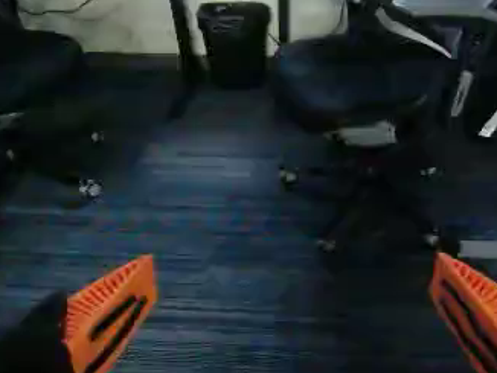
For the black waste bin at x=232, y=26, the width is 0.32 metres.
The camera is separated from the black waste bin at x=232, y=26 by 1.85 metres.
